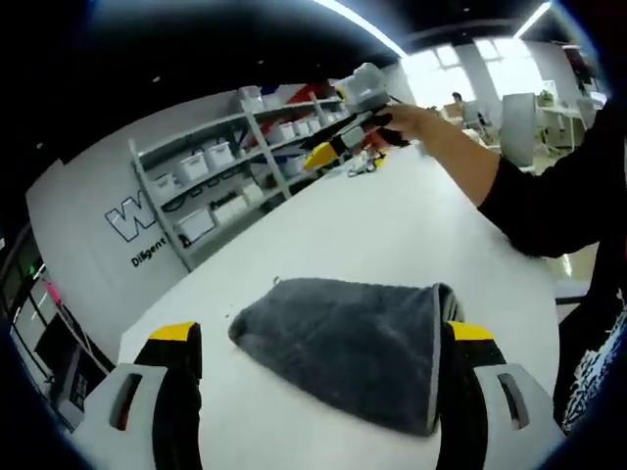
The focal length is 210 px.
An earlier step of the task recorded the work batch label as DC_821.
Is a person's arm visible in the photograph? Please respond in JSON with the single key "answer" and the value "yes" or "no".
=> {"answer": "yes"}
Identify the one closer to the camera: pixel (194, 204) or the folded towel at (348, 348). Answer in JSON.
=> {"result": "folded towel at (348, 348)"}
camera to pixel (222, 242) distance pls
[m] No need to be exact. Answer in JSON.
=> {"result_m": 2.6}
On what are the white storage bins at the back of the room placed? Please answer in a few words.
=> On the metal shelves
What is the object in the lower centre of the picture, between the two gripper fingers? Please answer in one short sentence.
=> It is a folded grey towel.
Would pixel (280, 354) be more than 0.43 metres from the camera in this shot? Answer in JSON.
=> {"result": false}
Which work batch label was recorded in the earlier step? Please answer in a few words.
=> DC_821
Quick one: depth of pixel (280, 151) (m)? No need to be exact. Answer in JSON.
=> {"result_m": 3.5}
